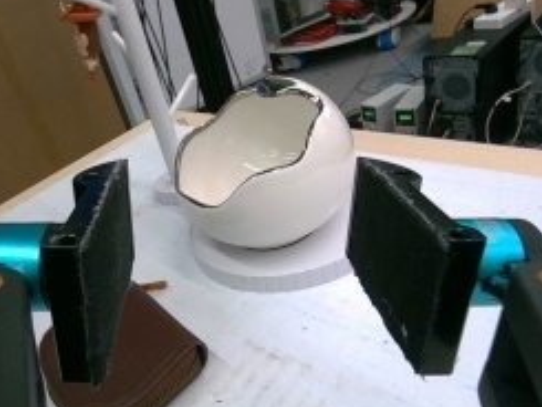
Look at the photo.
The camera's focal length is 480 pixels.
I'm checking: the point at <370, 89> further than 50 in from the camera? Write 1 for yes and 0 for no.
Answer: 1
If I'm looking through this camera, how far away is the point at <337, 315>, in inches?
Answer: Approximately 12.3 in.
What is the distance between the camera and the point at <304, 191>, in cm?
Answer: Approximately 31.8 cm.
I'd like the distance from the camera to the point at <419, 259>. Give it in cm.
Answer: Approximately 9.2 cm.
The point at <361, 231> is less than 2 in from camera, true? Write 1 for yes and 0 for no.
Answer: 0
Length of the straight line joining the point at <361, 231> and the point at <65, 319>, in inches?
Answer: Approximately 2.8 in.
